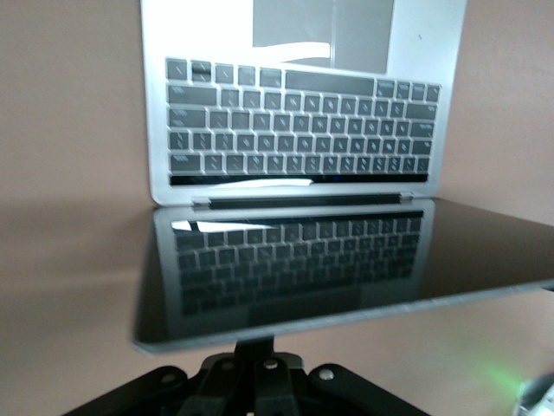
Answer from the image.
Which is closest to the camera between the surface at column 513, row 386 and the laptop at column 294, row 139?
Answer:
the laptop at column 294, row 139
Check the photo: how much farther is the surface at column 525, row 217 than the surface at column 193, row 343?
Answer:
roughly 343mm
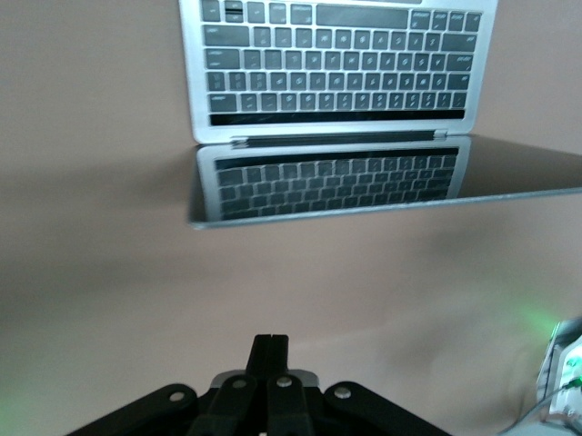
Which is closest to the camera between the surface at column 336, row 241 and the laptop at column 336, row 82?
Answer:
the laptop at column 336, row 82
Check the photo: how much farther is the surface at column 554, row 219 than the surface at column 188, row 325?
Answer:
roughly 76mm
